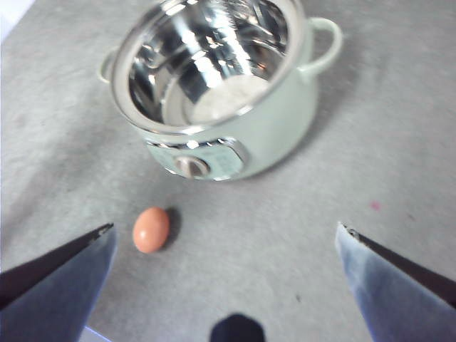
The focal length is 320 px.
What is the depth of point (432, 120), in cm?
38.3
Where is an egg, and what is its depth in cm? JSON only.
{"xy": [151, 229], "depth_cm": 40.1}
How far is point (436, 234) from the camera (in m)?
0.330
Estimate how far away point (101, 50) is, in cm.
66.8
